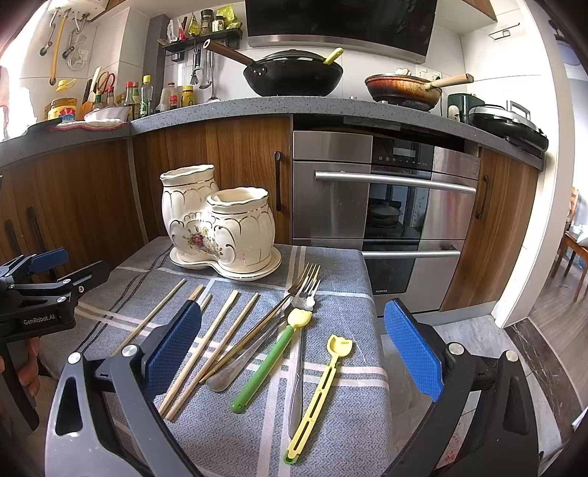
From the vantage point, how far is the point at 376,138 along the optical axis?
1.694ft

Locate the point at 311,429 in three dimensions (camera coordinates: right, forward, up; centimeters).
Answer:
(1.4, 12.7, -14.3)

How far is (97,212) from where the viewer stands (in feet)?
1.337

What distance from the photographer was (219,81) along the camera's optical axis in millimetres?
896

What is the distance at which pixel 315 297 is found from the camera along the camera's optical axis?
284 millimetres

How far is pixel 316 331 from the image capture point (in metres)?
0.232

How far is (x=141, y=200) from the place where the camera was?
0.585 meters

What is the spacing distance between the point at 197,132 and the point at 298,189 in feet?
1.013

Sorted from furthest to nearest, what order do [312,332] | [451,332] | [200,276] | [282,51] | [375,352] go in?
1. [451,332]
2. [282,51]
3. [200,276]
4. [312,332]
5. [375,352]

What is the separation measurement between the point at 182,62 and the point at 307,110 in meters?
0.958

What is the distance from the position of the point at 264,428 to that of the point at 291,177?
0.528 m

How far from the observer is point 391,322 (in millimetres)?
103

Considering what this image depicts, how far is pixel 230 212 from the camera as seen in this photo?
0.261m

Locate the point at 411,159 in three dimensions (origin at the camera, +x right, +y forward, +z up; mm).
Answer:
(318, 533, 214)

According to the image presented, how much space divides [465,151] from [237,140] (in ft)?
2.309

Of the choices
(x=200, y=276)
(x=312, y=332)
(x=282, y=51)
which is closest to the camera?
(x=312, y=332)

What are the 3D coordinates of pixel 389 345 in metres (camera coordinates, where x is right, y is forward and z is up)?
(0.371, 0.763, -0.415)

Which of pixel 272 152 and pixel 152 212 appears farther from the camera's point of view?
pixel 152 212

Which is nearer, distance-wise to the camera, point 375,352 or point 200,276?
point 375,352

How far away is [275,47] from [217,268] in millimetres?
1119

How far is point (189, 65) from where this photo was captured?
833mm

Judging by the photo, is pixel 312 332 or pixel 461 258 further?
pixel 461 258

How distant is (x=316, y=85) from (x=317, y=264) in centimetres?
62.5
